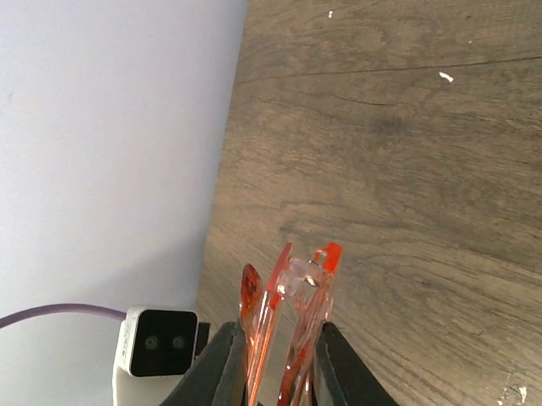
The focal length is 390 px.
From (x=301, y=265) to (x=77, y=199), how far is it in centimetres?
59.4

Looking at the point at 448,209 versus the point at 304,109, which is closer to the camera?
the point at 448,209

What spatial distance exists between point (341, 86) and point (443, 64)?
0.118 metres

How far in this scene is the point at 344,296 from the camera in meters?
0.383

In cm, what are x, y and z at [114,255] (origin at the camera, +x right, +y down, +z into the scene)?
(-26.5, 8.9, 65.5)

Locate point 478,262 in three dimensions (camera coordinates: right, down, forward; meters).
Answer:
(0.149, 0.043, 0.276)

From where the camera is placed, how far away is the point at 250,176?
21.85 inches

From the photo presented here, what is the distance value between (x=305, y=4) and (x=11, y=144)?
44.4cm

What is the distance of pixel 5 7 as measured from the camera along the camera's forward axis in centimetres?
50.3

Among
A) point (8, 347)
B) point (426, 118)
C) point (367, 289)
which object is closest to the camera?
point (426, 118)

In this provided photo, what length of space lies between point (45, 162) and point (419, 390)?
56.4 centimetres

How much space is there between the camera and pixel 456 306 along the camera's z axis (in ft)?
0.943

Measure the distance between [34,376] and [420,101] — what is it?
70.6 centimetres

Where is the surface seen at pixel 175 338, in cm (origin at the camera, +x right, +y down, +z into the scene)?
(-6.2, 8.9, 25.2)

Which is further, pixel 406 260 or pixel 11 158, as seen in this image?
pixel 11 158

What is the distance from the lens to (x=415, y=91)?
33.1 centimetres

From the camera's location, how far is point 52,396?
65.5 cm

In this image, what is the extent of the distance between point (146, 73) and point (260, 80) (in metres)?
0.195

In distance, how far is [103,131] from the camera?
60.0 cm

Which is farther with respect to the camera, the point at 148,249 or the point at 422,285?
the point at 148,249

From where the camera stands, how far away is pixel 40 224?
58.6 centimetres

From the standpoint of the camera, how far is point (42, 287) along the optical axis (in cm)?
60.8

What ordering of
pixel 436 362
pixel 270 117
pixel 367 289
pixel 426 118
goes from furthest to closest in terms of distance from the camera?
pixel 270 117 > pixel 367 289 > pixel 426 118 > pixel 436 362
